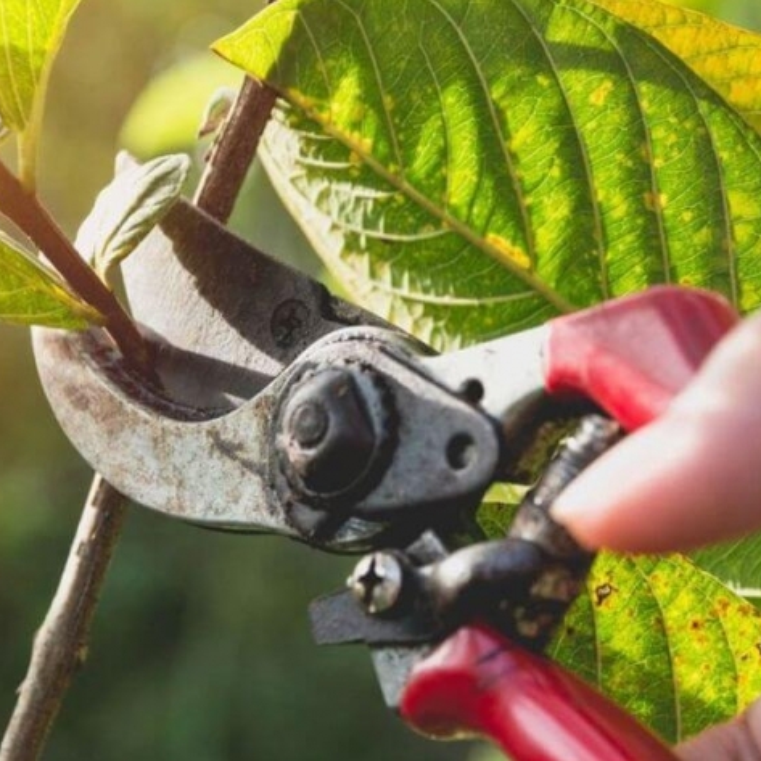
The worn metal jaw at (269,404) is how far from the camera?
33.5 cm

The pivot bolt at (329,433) is how far from the camera?
32.0 cm

need width of the pivot bolt at (329,433)
1.6 cm

Can you measure the pivot bolt at (329,433) to the worn metal jaw at (269,404)?
1.8 cm

